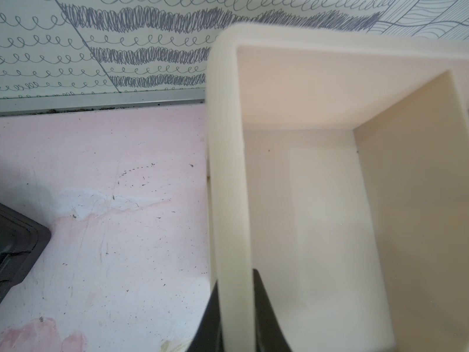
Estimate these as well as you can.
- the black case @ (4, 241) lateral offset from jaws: Left: 26 cm.
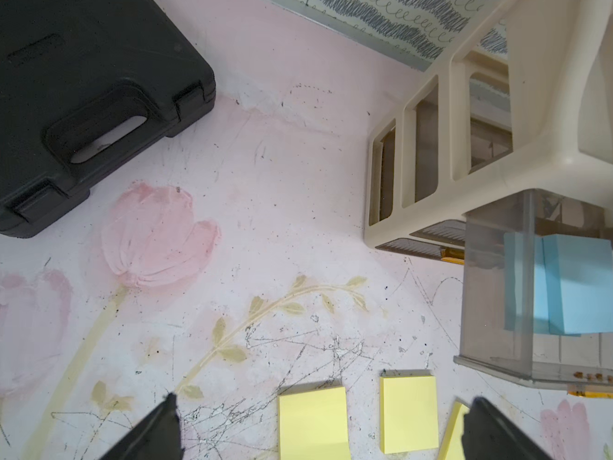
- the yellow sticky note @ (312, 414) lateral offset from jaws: Left: 1 cm.
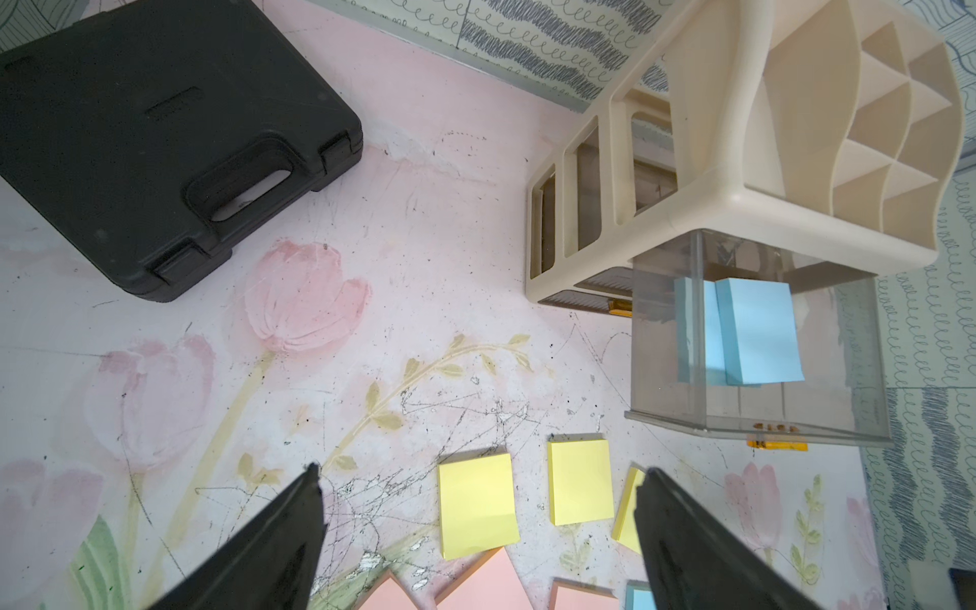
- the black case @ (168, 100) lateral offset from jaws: Left: 25 cm.
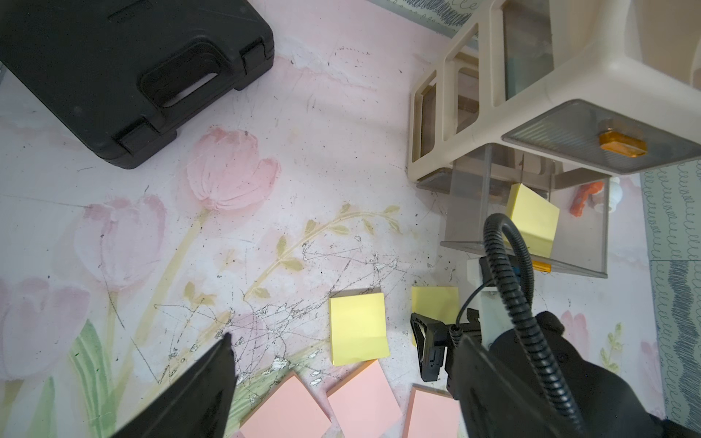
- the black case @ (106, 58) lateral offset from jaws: Left: 24 cm.
